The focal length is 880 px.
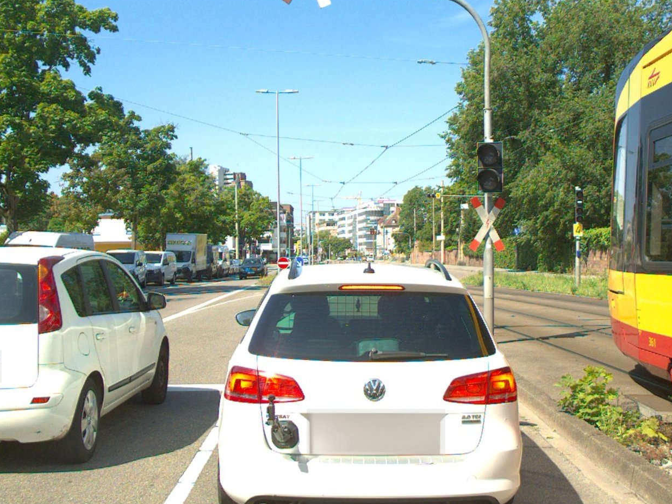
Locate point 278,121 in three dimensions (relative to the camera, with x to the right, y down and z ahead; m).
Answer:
(-3.21, -6.97, 49.15)

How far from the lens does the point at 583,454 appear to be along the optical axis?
690 cm

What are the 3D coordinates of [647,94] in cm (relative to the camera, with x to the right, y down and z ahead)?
(296, -143, 829)

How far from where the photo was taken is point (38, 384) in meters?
5.85

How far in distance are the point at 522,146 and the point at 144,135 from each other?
2453 cm

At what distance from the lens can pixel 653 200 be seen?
335 inches

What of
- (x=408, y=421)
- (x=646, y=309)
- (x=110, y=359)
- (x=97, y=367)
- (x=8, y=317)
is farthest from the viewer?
(x=646, y=309)

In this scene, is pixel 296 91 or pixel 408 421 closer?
pixel 408 421

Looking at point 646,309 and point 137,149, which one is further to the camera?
point 137,149

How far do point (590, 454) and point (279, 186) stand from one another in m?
42.9

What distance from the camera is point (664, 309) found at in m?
7.76

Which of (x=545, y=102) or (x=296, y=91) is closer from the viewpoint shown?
(x=296, y=91)

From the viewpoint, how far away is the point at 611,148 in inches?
362

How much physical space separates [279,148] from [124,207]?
12.3 m

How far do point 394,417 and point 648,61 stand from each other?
17.2 ft

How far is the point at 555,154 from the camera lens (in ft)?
170

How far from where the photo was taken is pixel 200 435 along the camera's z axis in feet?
24.6

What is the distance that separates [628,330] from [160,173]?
49.5 meters

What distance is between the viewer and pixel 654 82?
26.6 feet

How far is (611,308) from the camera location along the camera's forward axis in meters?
9.26

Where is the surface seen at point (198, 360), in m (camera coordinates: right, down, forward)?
(-2.01, 1.50, 12.83)

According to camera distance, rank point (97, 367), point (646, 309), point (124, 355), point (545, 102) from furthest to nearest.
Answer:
1. point (545, 102)
2. point (646, 309)
3. point (124, 355)
4. point (97, 367)

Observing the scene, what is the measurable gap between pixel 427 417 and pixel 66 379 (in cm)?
279
